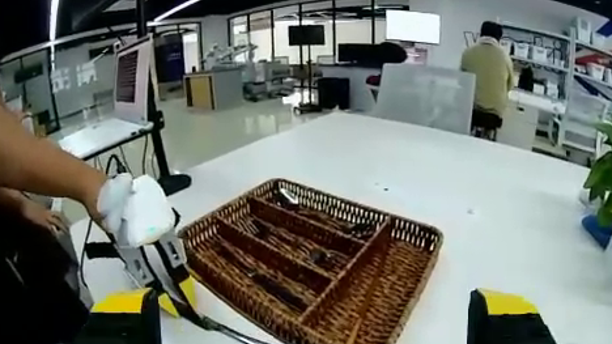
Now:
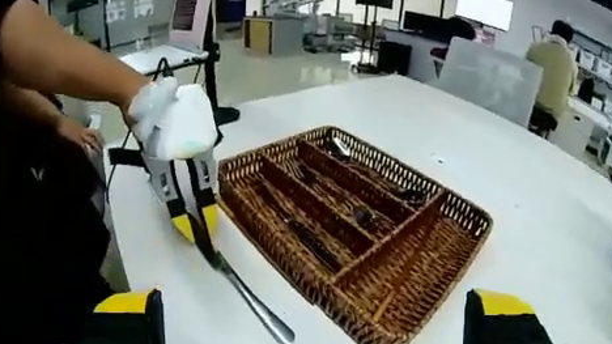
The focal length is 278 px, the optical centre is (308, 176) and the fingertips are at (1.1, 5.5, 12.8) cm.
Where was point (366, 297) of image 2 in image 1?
[336, 329]
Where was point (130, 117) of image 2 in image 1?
[97, 213]
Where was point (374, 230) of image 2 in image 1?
[332, 268]
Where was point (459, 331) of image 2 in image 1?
[431, 341]
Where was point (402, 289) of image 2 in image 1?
[368, 315]
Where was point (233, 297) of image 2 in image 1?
out of view
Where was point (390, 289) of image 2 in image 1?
[357, 318]
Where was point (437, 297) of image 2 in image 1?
[400, 315]
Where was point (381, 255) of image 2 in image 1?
[342, 289]
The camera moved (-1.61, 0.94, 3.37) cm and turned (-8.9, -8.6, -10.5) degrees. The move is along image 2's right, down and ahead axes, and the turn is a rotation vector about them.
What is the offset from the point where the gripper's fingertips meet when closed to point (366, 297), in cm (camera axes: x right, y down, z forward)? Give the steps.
In image 1: (336, 329)
Lens distortion: too large to triangulate
Estimated depth ≈ 28.6 cm
Right of the camera ≈ 6.5 cm
Down from the camera ≈ 13.6 cm
Offset = (right, down, depth) - fingertips = (6.5, 13.6, 28.6) - (1.1, 5.5, 12.8) = (5.4, 8.1, 15.8) cm
Between the fingers? no
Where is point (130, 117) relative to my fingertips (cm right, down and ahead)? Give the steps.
In image 1: (97, 213)
Lens distortion: too large to triangulate
Estimated depth ≈ 20.0 cm
Right of the camera ≈ -15.5 cm
Down from the camera ≈ -5.1 cm
Offset = (right, down, depth) - fingertips = (-15.5, -5.1, 20.0) - (1.1, 5.5, 12.8) = (-16.6, -10.6, 7.2) cm
Between the fingers? no
